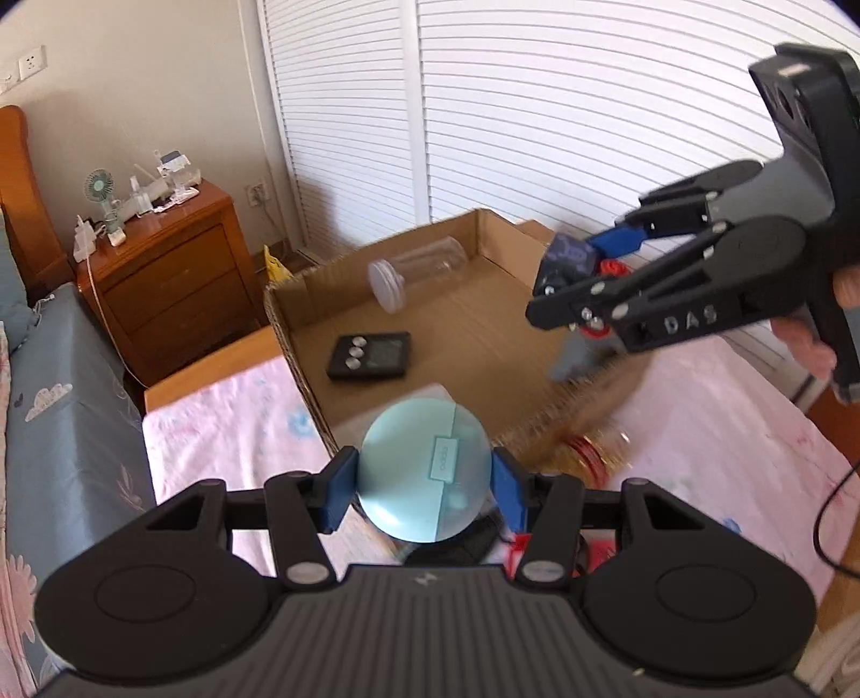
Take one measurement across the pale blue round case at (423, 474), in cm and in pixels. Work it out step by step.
Actual size ~ 5.5 cm
Edge pixels: (420, 544), (428, 396)
Size in pixels = sqrt((428 - 420)**2 + (544 - 396)**2) = 148 px
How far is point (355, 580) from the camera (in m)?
0.06
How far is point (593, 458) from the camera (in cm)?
24.1
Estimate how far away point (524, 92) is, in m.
0.50
